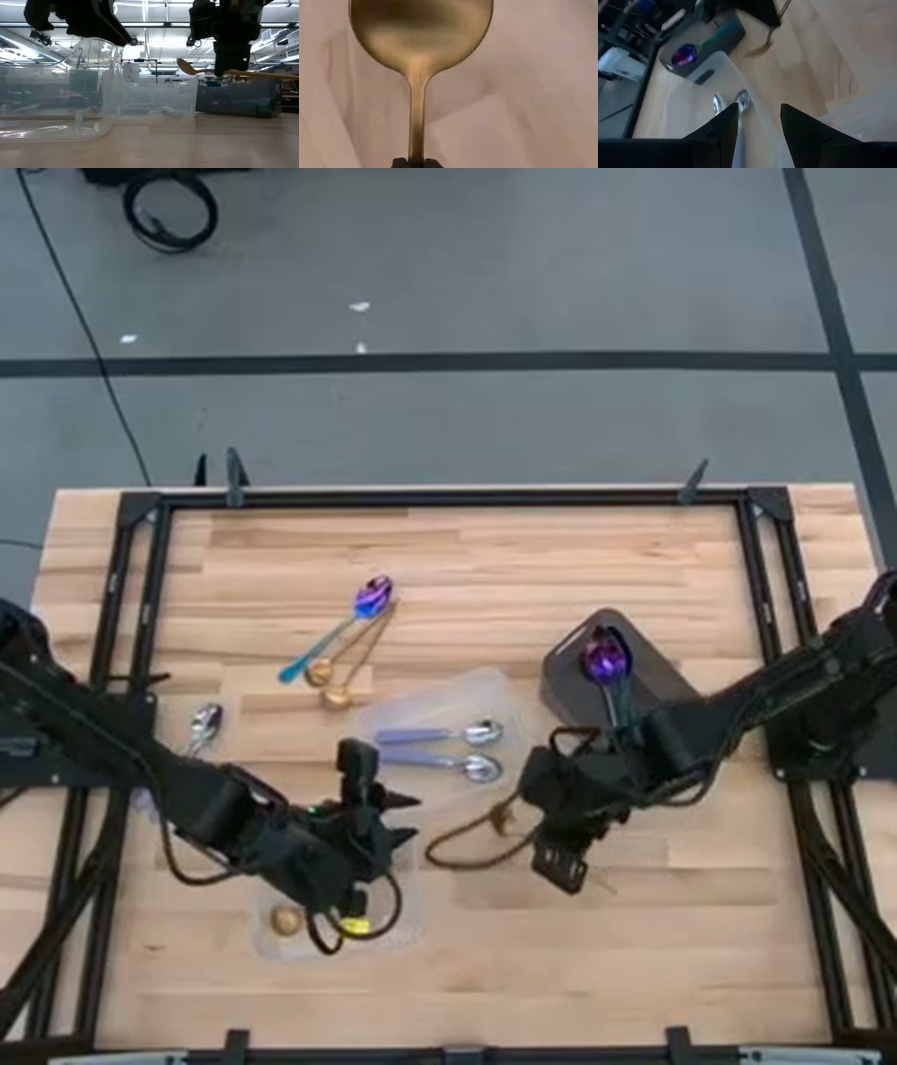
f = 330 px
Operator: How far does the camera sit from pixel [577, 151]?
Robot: 164 mm
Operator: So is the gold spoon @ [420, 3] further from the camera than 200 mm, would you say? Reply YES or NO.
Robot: NO
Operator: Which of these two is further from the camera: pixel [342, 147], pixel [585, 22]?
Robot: pixel [342, 147]
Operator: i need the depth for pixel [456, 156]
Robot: 179 mm
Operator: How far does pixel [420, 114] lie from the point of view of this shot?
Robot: 108 mm
